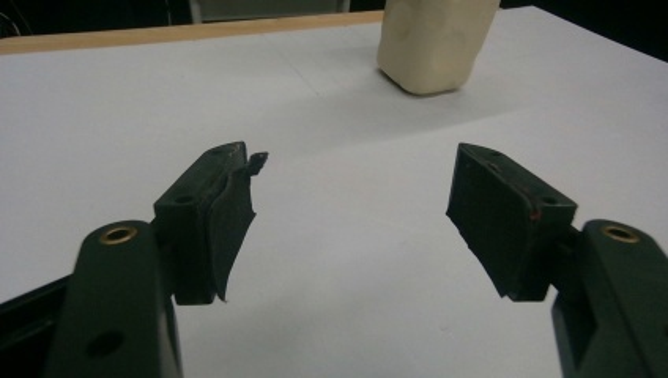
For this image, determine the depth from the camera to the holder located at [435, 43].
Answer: Roughly 30 cm from the viewpoint.
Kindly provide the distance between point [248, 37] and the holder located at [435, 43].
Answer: My estimate is 22 cm.
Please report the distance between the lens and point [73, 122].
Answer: The depth is 26 cm.
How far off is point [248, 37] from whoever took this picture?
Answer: Around 40 cm.
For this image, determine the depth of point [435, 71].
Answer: It's about 32 cm away.
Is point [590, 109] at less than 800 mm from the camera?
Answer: yes
